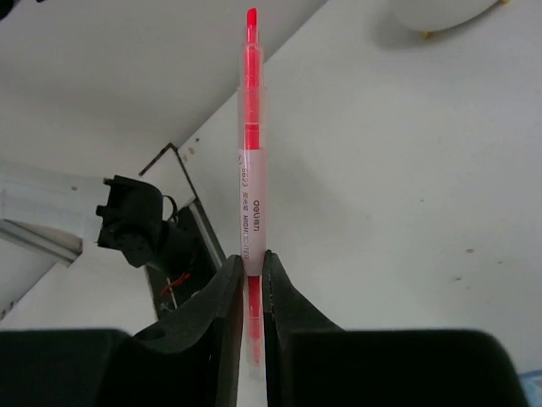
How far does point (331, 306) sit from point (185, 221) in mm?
298

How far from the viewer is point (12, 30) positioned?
556 mm

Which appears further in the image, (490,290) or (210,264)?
(210,264)

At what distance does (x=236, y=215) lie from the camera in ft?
1.718

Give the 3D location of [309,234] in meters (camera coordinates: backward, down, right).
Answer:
(-0.429, 0.035, 0.044)

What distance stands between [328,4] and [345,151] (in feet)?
1.211

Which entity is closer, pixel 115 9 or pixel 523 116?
pixel 523 116

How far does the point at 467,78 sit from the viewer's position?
1.351 feet

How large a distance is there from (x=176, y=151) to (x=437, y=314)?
573 mm

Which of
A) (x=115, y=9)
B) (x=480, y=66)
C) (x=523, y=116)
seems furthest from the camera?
(x=115, y=9)

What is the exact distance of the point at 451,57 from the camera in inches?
17.39

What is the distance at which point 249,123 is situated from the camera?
5.11 inches

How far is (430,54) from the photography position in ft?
1.521

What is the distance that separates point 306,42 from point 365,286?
47.1cm

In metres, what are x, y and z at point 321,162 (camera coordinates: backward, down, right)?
(-0.480, -0.052, 0.064)

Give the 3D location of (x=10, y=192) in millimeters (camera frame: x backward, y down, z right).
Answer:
(-378, -11, -267)

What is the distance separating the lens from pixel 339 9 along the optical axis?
651mm

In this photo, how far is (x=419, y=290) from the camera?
0.322 m

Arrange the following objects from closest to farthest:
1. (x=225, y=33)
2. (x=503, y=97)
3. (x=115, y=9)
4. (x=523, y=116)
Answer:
(x=523, y=116), (x=503, y=97), (x=115, y=9), (x=225, y=33)

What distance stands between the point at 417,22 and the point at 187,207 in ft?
1.350

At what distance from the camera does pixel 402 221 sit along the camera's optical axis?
1.206 feet

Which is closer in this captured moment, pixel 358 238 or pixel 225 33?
pixel 358 238

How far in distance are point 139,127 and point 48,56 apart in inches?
7.12
